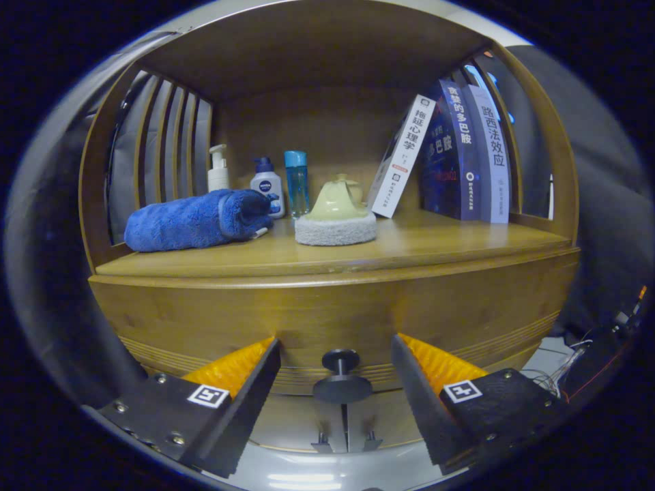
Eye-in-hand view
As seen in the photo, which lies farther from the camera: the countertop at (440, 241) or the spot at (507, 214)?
The spot at (507, 214) is more distant.
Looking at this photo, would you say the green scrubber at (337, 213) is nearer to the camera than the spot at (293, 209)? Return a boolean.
true
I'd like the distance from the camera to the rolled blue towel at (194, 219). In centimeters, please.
The rolled blue towel at (194, 219) sits about 18.7 cm away.
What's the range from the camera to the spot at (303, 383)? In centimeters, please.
The camera is 14.6 cm from the spot at (303, 383).
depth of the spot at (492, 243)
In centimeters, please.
14.4 cm or so.
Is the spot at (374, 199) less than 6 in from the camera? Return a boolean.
false
